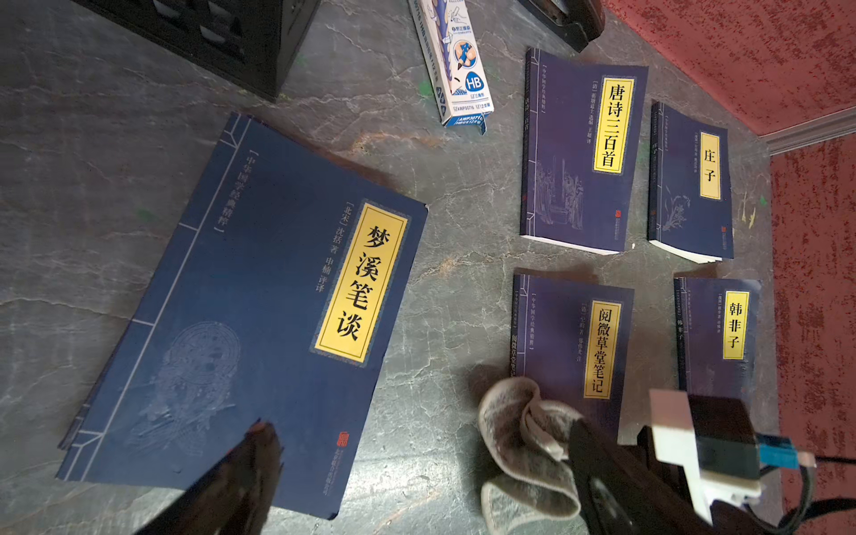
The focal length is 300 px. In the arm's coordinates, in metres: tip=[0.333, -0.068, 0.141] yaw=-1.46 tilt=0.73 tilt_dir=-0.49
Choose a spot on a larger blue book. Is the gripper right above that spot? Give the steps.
Larger blue book: pixel (259, 315)
Spot straight below the gripper: (352, 371)
Gap right in the image ~ -0.051 m
Gap up in the image ~ 0.032 m
Image right, in the arm's axes = (cos(yaw), sin(yaw)) = (cos(-1.46), sin(-1.46)) = (0.111, -0.994)
Image up, in the arm's axes = (-sin(yaw), cos(yaw)) = (0.994, 0.111)
Move = gap right * image right + gap up * image up = -0.051 * (0.111, -0.994) + 0.032 * (0.994, 0.111) = (0.026, 0.054) m
Target = tip + move = (0.333, -0.068) + (0.026, 0.054) = (0.359, -0.014) m
Length of the move = sqrt(0.026**2 + 0.054**2) = 0.060 m
Lined up (within 0.02 m)? 0.060 >= 0.02, so no
